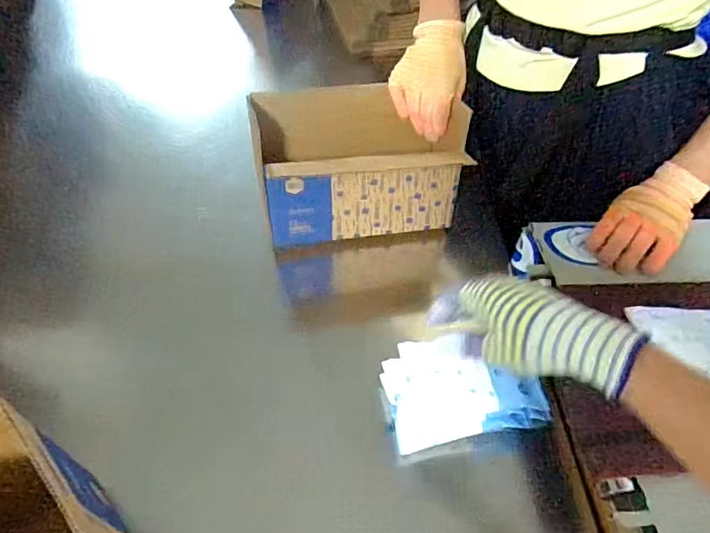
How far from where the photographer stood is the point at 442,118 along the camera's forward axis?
2.112 feet

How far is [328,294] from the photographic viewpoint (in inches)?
28.35

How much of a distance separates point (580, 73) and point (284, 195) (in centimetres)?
36.5

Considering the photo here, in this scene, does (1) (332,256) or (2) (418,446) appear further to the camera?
(1) (332,256)

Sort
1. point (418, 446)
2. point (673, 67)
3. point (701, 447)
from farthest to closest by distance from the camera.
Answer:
point (673, 67) > point (418, 446) > point (701, 447)

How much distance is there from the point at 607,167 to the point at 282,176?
0.400 metres

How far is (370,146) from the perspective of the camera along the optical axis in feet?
2.283

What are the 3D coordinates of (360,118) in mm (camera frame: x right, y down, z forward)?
(8, -192, 678)

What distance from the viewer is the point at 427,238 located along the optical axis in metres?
0.712

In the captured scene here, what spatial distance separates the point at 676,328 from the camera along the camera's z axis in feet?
1.668

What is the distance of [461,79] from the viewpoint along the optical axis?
25.26 inches

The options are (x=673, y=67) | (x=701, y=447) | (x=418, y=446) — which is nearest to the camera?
(x=701, y=447)

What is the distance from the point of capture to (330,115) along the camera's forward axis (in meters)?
0.674

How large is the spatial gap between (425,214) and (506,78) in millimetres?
192

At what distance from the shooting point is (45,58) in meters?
1.186

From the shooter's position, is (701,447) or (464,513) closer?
(701,447)

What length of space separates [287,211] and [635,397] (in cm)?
42.7

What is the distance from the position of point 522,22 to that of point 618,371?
436mm

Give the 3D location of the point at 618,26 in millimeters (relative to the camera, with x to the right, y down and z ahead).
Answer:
(277, -252, 546)

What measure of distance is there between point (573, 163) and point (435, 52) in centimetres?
22.0

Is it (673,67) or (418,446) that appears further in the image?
(673,67)

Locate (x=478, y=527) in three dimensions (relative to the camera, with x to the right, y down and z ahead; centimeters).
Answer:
(14.3, 30.2, 60.3)

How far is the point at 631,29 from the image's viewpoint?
0.546 m
